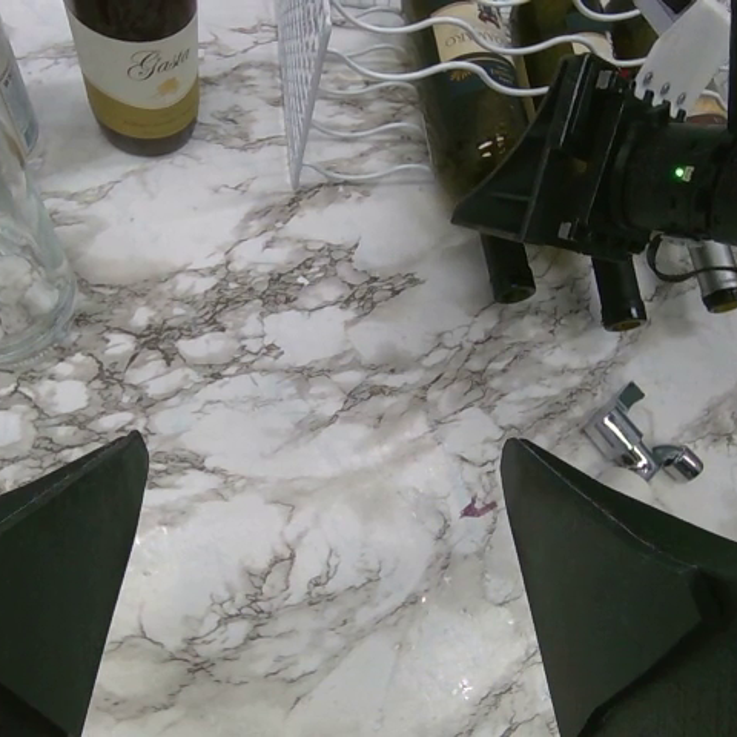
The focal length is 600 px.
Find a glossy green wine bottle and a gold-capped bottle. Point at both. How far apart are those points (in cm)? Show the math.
Glossy green wine bottle: pixel (619, 307), depth ≈ 42.7 cm
Gold-capped bottle: pixel (135, 45), depth ≈ 34.2 cm
Difference in the image plane ≈ 34.5 cm
Depth difference = 42.7 - 34.2 = 8.5 cm
Total distance = sqrt(difference in the image plane^2 + depth difference^2) = sqrt(34.5^2 + 8.5^2) = 35.5 cm
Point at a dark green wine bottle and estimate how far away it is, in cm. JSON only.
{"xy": [476, 123], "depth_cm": 42.2}
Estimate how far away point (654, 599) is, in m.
0.076
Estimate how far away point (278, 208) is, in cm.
44.6
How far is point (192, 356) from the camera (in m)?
0.396
